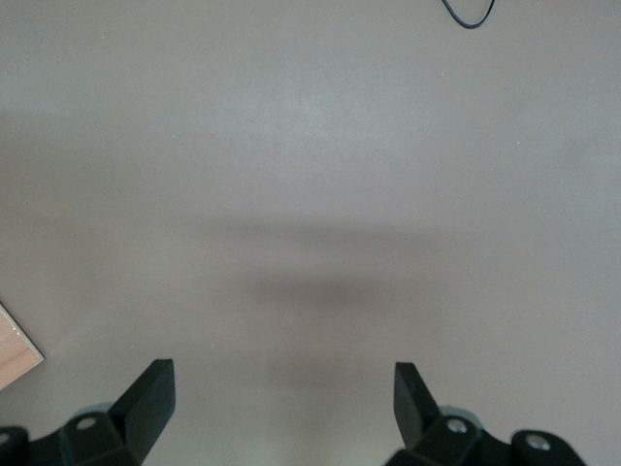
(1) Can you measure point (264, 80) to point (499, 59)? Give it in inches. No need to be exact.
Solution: The real-world distance between point (264, 80) and point (499, 59) is approximately 13 in.
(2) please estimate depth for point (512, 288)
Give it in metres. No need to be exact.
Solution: From the lens, point (512, 288) is about 0.60 m away.
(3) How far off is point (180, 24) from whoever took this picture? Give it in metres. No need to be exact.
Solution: In this image, the depth of point (180, 24) is roughly 0.53 m.
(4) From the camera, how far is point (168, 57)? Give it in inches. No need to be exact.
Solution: The distance from the camera to point (168, 57) is 21 in.
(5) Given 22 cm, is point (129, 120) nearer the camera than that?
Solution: No
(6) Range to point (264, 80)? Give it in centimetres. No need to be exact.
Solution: From the viewpoint of this photo, point (264, 80) is 54 cm away.
